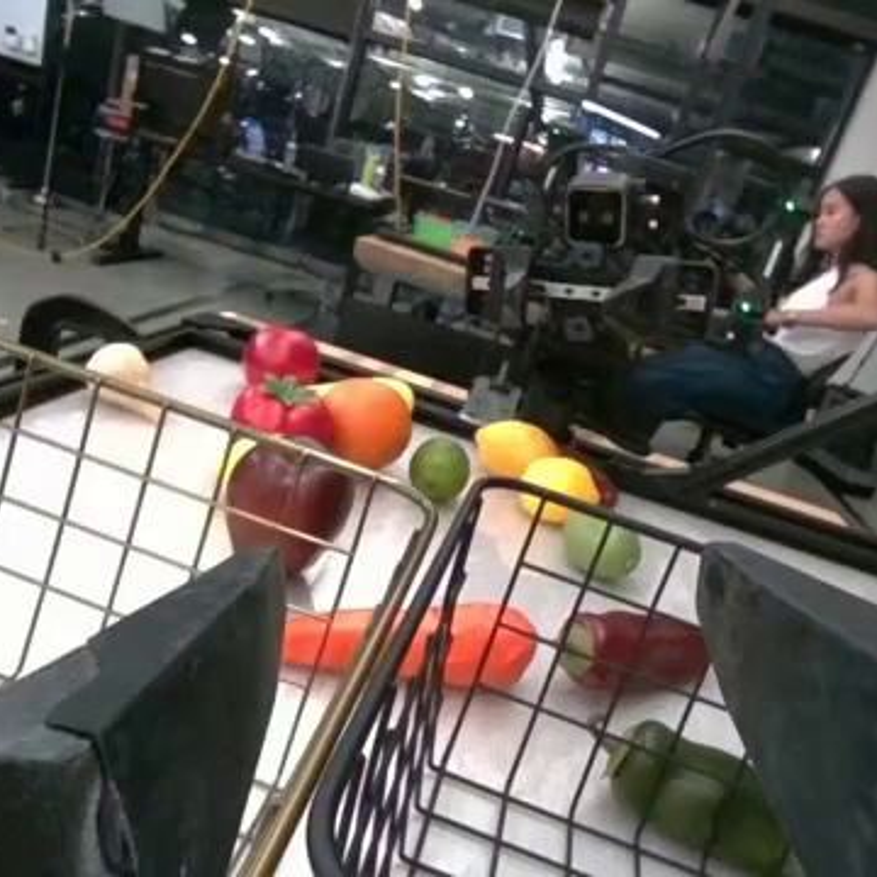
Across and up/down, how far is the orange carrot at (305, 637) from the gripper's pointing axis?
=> Left 6.4 centimeters, down 15.4 centimeters.
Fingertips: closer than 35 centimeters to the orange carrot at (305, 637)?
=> Yes.
